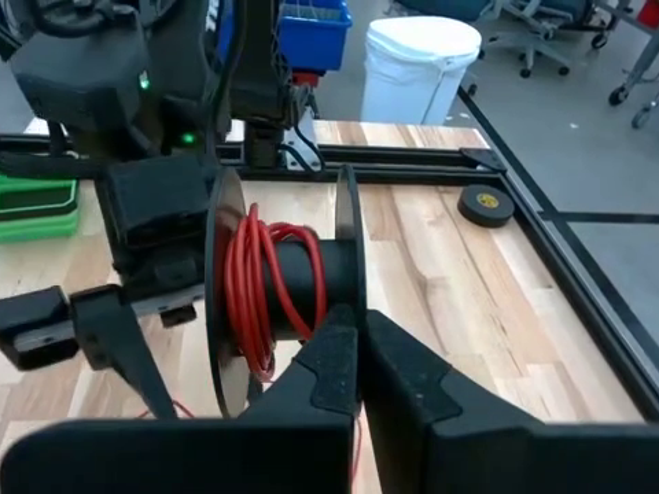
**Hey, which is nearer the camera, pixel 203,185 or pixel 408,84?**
pixel 203,185

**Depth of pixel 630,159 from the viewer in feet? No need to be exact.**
8

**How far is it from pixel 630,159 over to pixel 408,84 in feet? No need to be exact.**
5

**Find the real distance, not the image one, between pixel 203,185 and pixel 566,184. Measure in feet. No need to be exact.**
8

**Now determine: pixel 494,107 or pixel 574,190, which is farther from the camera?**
pixel 494,107

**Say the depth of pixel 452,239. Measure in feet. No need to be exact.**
2

